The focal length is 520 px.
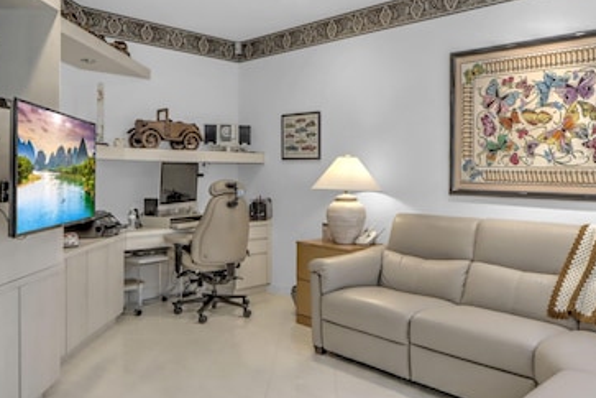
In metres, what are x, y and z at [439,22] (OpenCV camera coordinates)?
(1.06, -1.31, 3.88)

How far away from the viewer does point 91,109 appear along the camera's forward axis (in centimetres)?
473

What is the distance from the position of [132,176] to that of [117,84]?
0.82 metres

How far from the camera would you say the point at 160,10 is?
4.61 meters

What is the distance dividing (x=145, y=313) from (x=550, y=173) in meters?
3.41

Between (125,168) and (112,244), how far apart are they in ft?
3.39

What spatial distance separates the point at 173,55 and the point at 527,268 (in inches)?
150

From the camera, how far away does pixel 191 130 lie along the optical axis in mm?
5115

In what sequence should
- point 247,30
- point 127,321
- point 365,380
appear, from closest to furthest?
point 365,380, point 127,321, point 247,30

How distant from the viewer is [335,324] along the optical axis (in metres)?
3.39

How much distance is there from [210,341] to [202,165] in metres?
2.12

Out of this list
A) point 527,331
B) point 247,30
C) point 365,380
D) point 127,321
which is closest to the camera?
point 527,331

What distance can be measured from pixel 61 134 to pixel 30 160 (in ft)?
1.19

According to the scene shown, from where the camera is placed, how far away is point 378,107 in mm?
4312

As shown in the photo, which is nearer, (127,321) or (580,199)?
(580,199)

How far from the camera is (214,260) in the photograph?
4333 mm

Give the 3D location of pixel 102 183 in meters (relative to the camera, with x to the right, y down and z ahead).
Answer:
(-1.70, -0.13, 4.76)

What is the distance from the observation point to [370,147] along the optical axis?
14.4 ft

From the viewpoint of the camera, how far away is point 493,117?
3.53 m

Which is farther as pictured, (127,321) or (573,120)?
(127,321)

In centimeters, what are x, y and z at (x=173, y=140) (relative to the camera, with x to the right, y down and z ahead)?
(-115, -53, 504)

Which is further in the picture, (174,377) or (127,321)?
(127,321)

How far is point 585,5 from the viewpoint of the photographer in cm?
309
